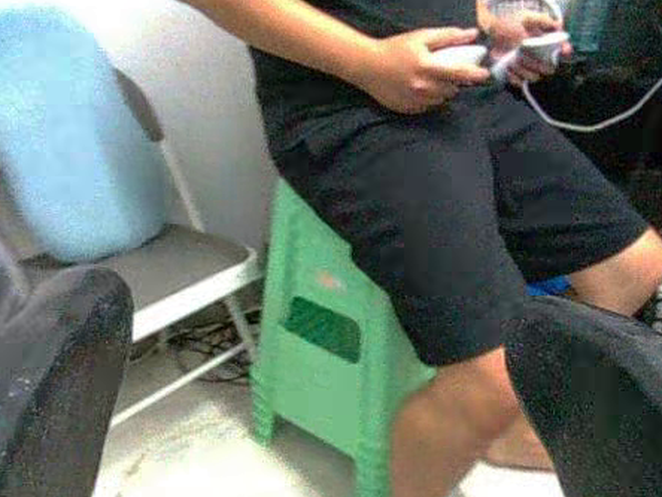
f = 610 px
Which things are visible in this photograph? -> The photograph shows a seated person holding pale devices, a stool, a folding chair with a cushion on it, a cable and two dark gripper fingers.
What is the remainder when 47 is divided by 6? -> Five.
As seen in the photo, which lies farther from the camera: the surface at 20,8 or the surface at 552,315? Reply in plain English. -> From the camera's viewpoint, the farther of the surface at 20,8 and the surface at 552,315 is the surface at 20,8.
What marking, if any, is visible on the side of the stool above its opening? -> A small, pale pinkish mark.
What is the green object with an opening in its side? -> A plastic stool.
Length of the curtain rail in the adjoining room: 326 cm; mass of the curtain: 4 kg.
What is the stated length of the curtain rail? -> 326 cm.
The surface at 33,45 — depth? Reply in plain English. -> The surface at 33,45 appears at a camera distance of 0.938 m.
